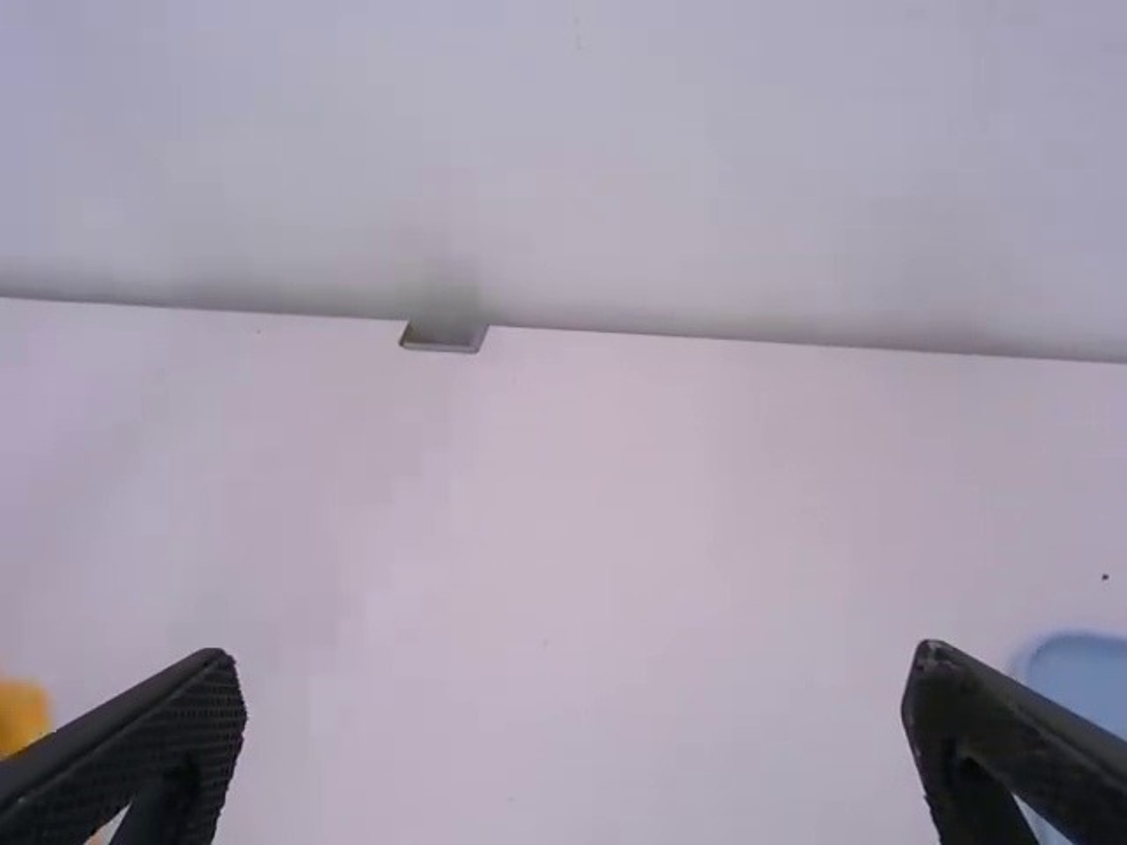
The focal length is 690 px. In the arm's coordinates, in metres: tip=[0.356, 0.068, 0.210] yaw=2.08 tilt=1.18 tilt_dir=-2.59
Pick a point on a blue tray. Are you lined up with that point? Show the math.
Blue tray: pixel (1090, 683)
Going straight down, the gripper lands: below the image
Gap right in the image ≈ 0.217 m
Gap up in the image ≈ 0.086 m
Image right, in the arm's axes = (cos(yaw), sin(yaw)) = (cos(2.08), sin(2.08)) = (-0.487, 0.873)
Image up, in the arm's axes = (-sin(yaw), cos(yaw)) = (-0.873, -0.487)
Move = gap right * image right + gap up * image up = 0.217 * (-0.487, 0.873) + 0.086 * (-0.873, -0.487) = (-0.181, 0.148) m
Goal = tip + move = (0.356, 0.068) + (-0.181, 0.148) = (0.175, 0.216) m
Distance to move = sqrt((-0.181)^2 + 0.148^2) = 0.234 m
Lined up (within 0.02 m)? 0.234 >= 0.02, so no
